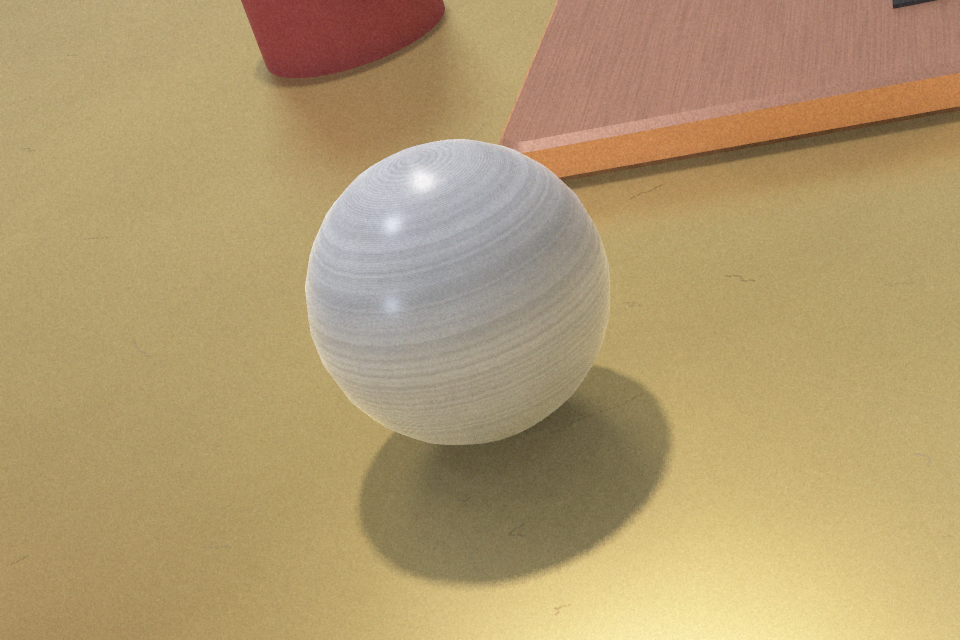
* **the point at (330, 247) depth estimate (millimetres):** 317
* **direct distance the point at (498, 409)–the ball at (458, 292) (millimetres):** 24
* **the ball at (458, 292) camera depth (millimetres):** 304
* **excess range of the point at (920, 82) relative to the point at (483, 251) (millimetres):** 90
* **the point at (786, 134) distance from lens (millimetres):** 408
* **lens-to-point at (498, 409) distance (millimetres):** 315
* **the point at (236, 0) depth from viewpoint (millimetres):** 635
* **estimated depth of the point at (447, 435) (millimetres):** 321
